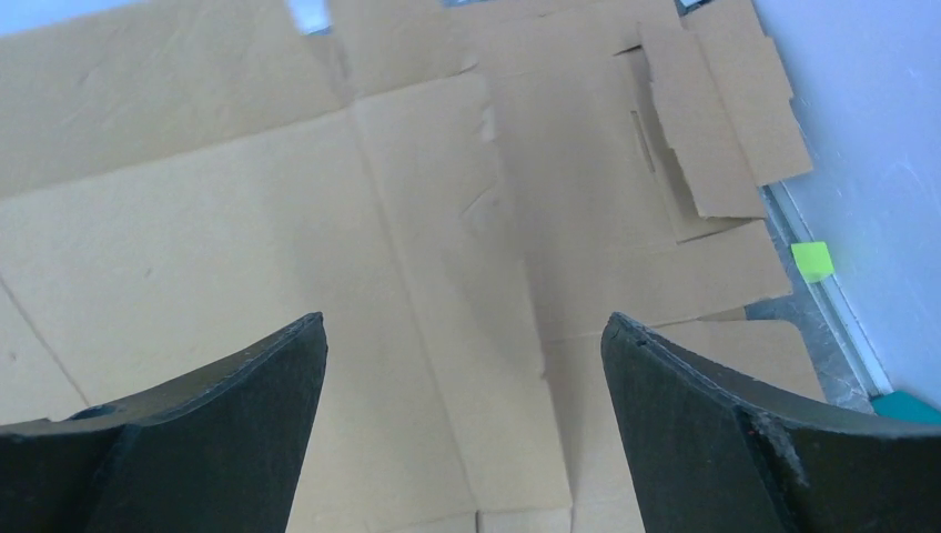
[INFO] camera-to-cardboard near (256, 202) distance: 21.4 cm
[INFO] lateral correction for the cardboard near (256, 202): left by 9.3 cm
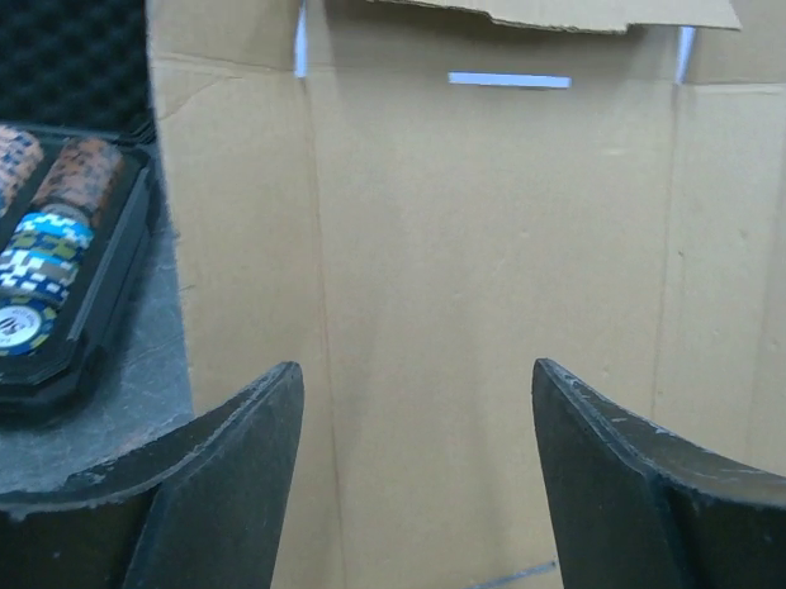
[INFO] camera-to-box near (36, 69) distance: 38.7 cm
[INFO] lateral correction for the box near (36, 69): left by 27.2 cm
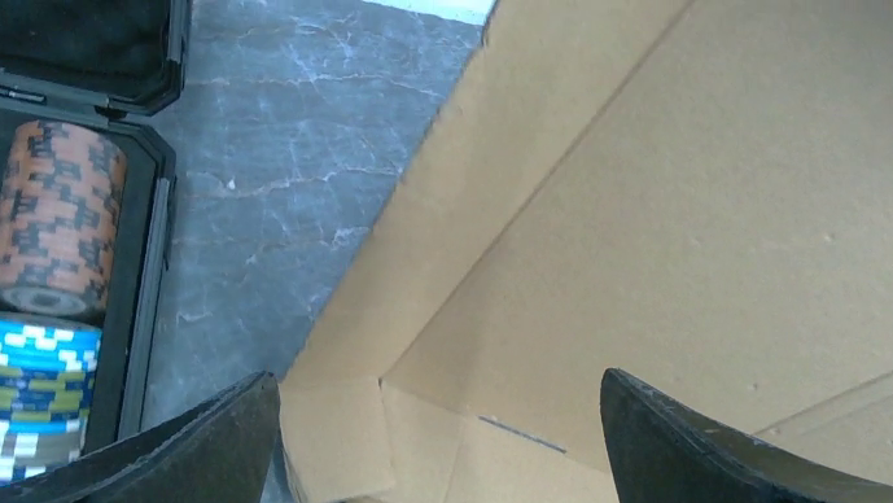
[INFO] camera-to-box near (681, 213) distance: 19.8 cm
[INFO] lateral correction for the box near (681, 213): right by 8.6 cm
